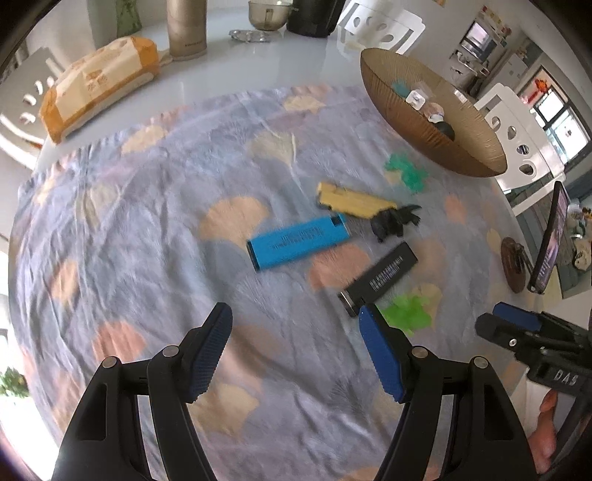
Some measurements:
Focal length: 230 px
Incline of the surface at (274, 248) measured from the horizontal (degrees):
1
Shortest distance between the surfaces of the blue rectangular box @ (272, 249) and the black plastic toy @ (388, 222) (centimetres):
1.8
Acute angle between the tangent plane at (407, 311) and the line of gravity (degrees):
89
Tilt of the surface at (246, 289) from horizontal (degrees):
0
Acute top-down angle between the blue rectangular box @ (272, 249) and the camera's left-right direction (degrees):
22
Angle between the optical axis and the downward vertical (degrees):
24
